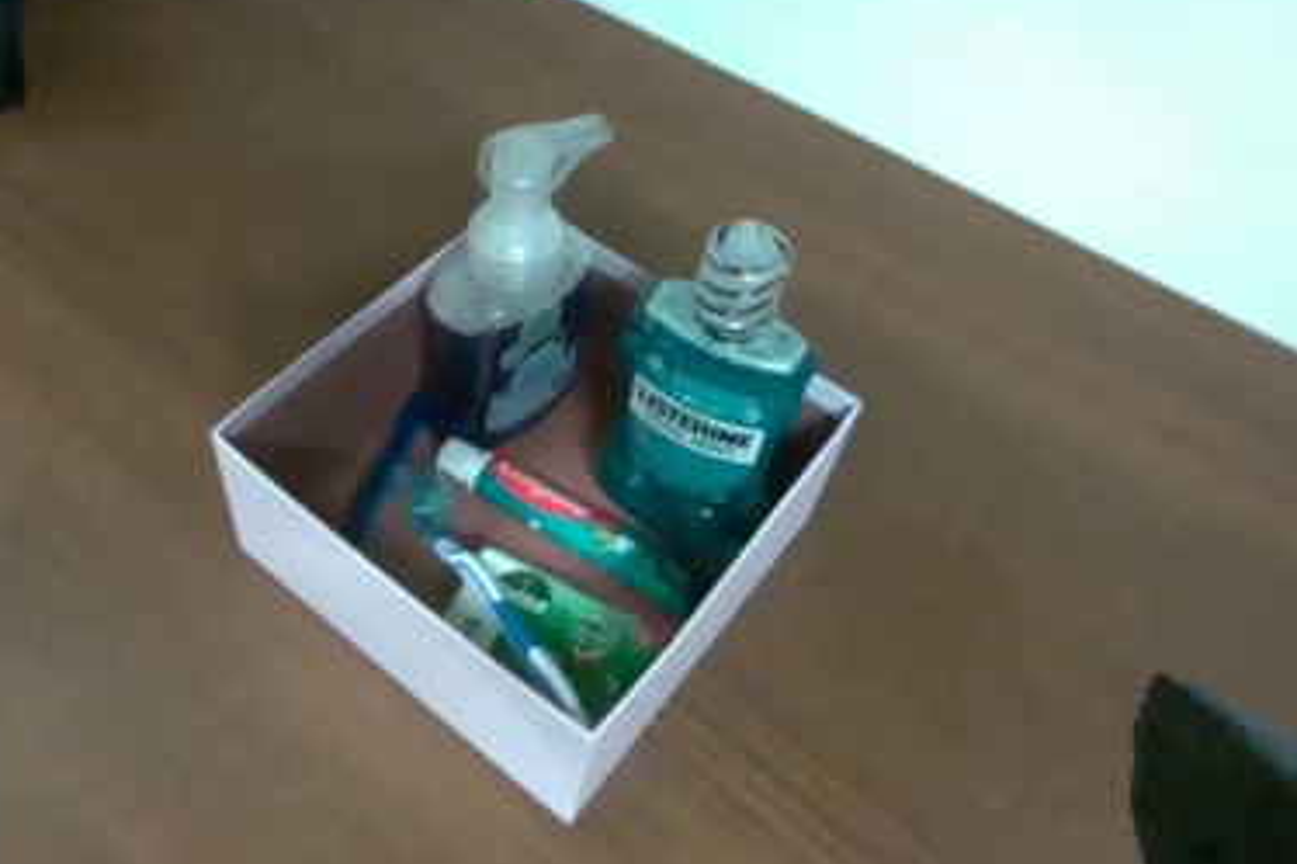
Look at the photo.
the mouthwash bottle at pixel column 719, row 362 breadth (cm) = 7
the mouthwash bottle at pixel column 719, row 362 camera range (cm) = 43
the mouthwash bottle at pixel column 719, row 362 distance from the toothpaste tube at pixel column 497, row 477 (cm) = 14
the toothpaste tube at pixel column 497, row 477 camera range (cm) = 53
